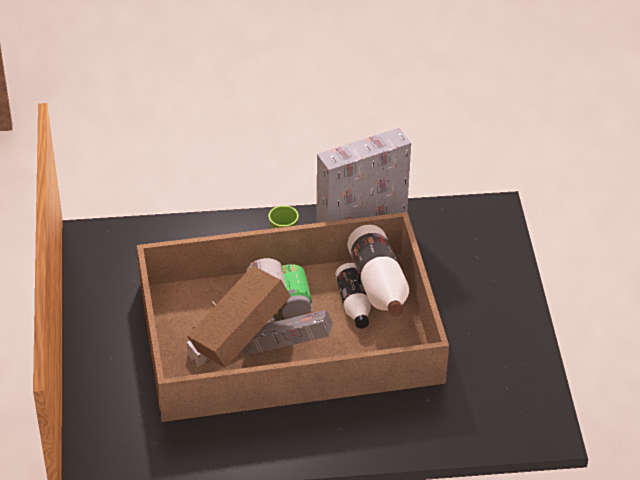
range to the box at (239, 316): 3.63 meters.
farther target (point (601, 434), the bottle at (353, 294)): Point (601, 434).
point (204, 293) depth (from camera): 3.89 meters.
farther object (point (249, 309) | point (50, 106)): Point (50, 106).
point (193, 302) camera distance: 3.88 meters.
point (410, 246) depth (from camera): 3.86 meters.
point (139, 341) camera range: 3.80 meters.
distance between the bottle at (353, 294) and point (249, 309): 0.29 meters.
